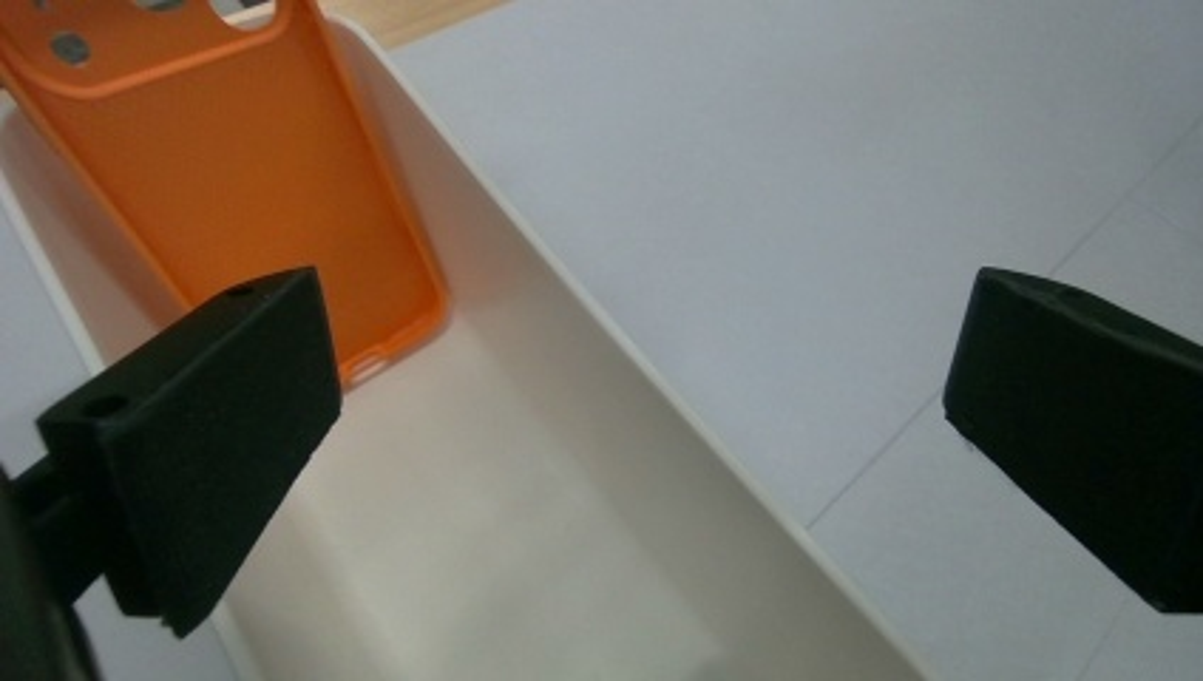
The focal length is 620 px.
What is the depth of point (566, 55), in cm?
32.4
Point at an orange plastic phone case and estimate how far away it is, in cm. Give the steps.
Pixel: (197, 114)
Endpoints: (114, 219), (355, 104)
Apparent size = sqrt((355 - 114)**2 + (219 - 104)**2) = 267 px
True size ~ 7.3 cm
Distance = focal length * true size / apparent size = 620 * 7.3 / 267 = 17.0 cm
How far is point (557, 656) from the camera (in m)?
0.190
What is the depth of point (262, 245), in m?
0.192
